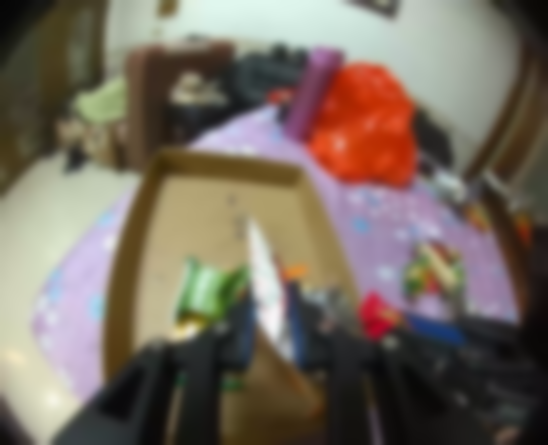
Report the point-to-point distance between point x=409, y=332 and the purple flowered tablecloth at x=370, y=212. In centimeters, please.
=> 26.7
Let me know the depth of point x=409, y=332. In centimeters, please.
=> 8.3
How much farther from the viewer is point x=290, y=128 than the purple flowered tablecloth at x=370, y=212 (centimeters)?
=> 7.2
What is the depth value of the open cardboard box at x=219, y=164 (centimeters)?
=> 26.3
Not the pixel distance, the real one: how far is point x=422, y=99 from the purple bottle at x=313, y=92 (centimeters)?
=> 157.1
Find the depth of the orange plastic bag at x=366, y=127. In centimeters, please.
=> 30.6
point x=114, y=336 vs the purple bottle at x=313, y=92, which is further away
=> purple bottle at x=313, y=92
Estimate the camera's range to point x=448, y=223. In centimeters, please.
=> 37.9
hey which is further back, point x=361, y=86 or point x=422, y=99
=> point x=422, y=99
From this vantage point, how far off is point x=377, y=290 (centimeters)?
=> 22.8
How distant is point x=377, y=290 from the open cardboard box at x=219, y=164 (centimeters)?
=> 25.7
